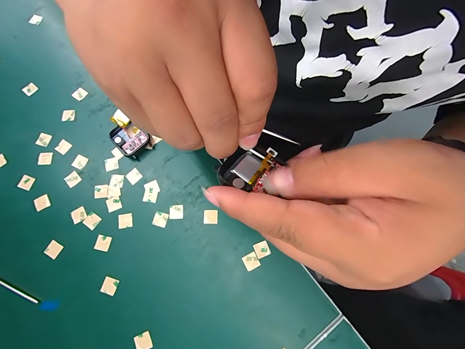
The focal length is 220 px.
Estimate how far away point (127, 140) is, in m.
0.26
